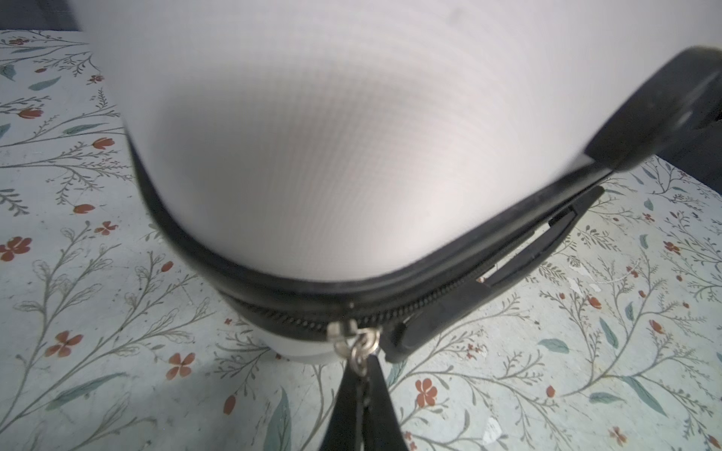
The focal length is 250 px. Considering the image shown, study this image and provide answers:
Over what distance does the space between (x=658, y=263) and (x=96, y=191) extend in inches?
21.67

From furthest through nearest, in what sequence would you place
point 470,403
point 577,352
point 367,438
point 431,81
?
point 577,352
point 470,403
point 367,438
point 431,81

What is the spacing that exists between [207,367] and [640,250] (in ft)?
1.436

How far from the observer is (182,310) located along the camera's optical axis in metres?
0.161

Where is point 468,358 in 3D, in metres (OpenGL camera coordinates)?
(0.076, -0.088, -0.179)

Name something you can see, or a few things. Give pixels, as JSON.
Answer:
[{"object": "black zipper", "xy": [430, 300]}]

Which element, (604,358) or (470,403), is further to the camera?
(604,358)

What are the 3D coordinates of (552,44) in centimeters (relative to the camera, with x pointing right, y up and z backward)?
(3.5, 3.1, -4.6)

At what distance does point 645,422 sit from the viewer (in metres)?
0.177

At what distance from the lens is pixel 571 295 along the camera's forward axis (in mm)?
230

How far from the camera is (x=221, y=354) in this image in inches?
5.95

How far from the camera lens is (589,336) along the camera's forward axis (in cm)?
20.9

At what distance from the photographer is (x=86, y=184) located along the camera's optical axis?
0.656ft

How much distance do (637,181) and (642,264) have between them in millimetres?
191

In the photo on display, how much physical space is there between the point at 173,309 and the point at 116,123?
0.665 feet

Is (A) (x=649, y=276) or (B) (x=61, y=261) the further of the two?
(A) (x=649, y=276)

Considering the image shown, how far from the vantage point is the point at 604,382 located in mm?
188

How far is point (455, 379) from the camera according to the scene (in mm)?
169
